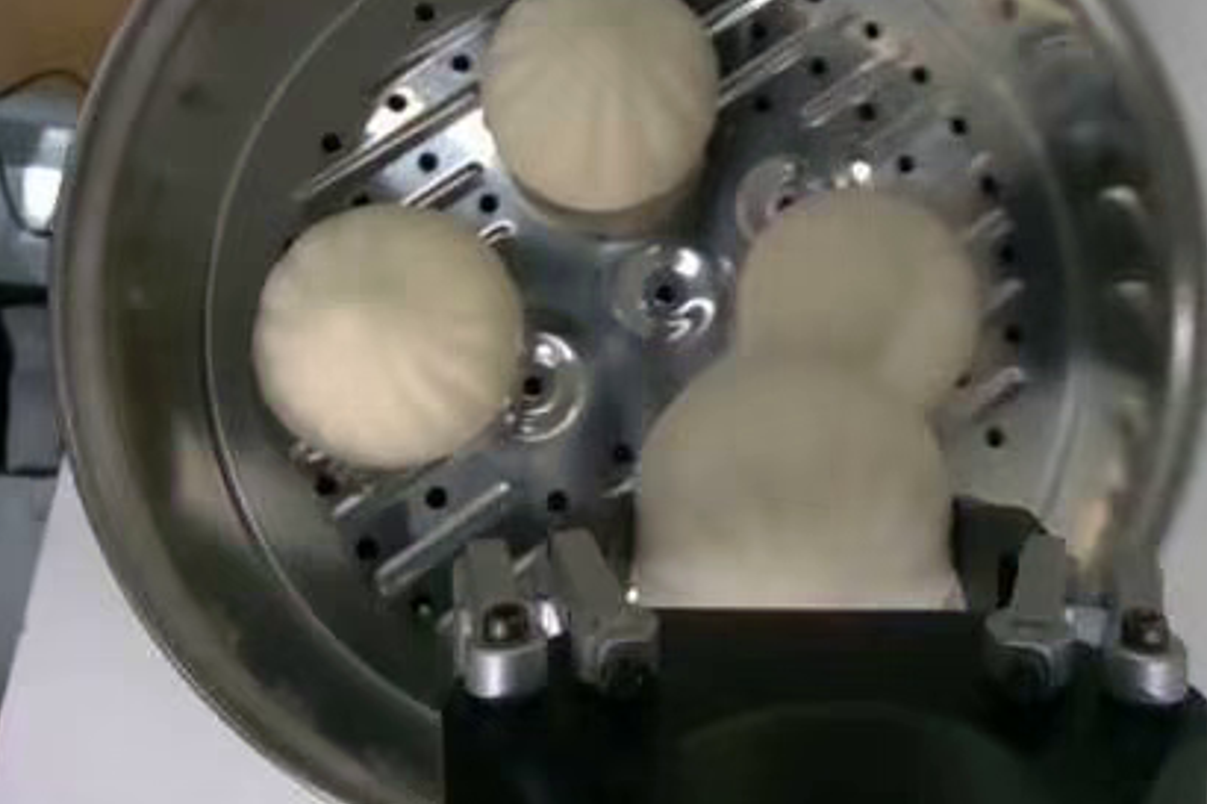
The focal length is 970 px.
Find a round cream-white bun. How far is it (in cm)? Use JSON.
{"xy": [387, 331], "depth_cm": 25.8}
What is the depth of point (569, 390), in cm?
30.9
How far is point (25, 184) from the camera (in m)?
0.98
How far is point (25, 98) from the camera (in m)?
0.98
